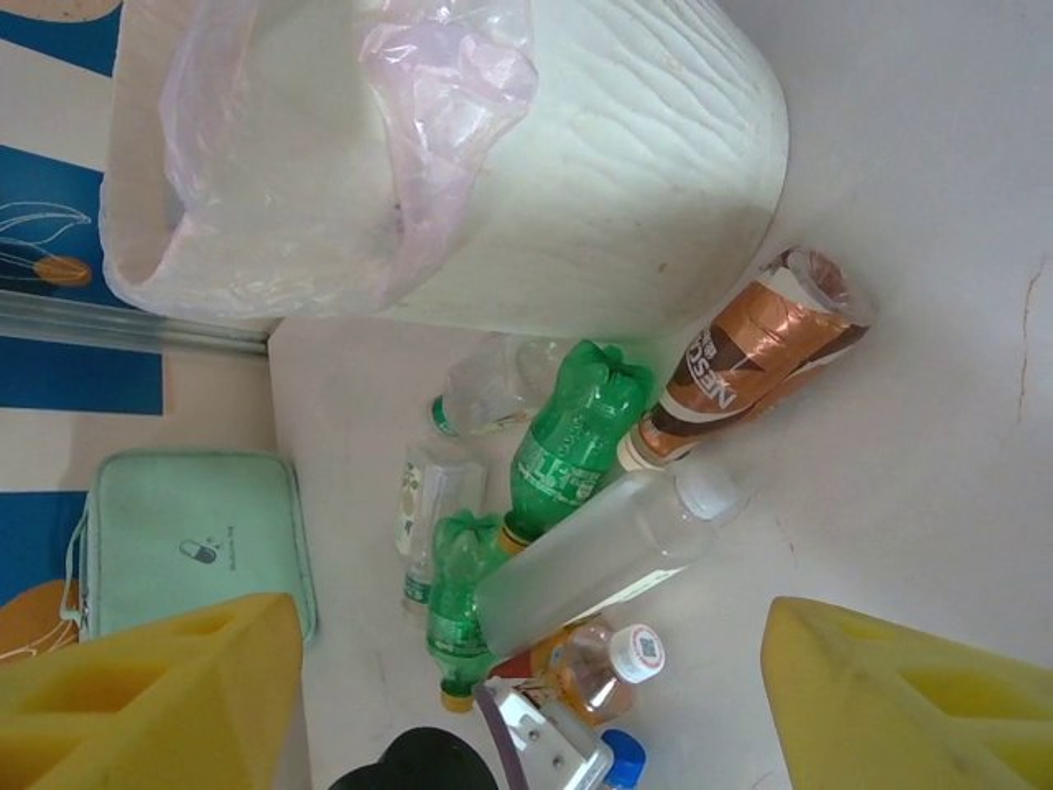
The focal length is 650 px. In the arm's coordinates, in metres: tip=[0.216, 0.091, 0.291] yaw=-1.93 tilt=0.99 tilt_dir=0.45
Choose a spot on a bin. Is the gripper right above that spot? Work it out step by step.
Bin: at (543, 165)
Where the gripper would land: (1005, 536)
Error right in the image ≈ -0.099 m
Error up in the image ≈ 0.144 m
Image right, in the arm's axes = (cos(yaw), sin(yaw)) = (cos(-1.93), sin(-1.93)) = (-0.352, -0.936)
Image up, in the arm's axes = (-sin(yaw), cos(yaw)) = (0.936, -0.352)
Move = error right × image right + error up × image up = -0.099 × (-0.352, -0.936) + 0.144 × (0.936, -0.352) = (0.170, 0.042) m
Goal = tip + move = (0.216, 0.091) + (0.170, 0.042) = (0.386, 0.133) m
Distance to move = √(0.170² + 0.042²) = 0.175 m
Lined up (within 0.02 m)? 0.175 ≥ 0.02, so no
